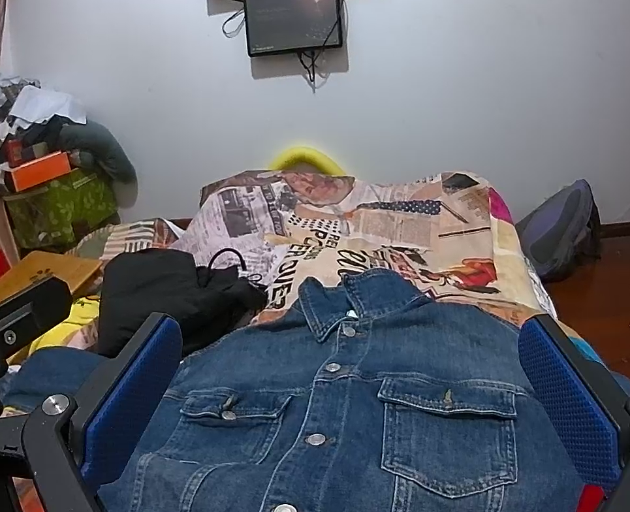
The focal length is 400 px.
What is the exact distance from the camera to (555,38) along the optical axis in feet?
4.384

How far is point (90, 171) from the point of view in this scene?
1.688m

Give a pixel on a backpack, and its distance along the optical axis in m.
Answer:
(562, 232), 1.421 m

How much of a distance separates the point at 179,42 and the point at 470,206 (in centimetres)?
144.4

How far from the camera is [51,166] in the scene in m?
1.425

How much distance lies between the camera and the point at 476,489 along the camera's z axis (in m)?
0.248

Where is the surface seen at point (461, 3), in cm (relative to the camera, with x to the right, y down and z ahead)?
(60.0, -103.6, 134.1)

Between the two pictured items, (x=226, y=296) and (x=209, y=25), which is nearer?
(x=226, y=296)

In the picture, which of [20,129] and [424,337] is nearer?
[424,337]

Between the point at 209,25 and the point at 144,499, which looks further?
the point at 209,25

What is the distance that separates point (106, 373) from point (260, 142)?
1.747 metres

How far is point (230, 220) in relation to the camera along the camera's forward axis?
90.8 cm

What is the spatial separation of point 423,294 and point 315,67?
52.60 inches

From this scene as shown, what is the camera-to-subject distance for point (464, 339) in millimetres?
459

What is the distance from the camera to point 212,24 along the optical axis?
4.941 ft

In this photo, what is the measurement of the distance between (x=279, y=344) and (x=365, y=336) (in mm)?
119

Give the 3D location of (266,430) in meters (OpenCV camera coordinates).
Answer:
(-0.052, 0.180, 0.385)

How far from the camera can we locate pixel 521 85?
57.68 inches
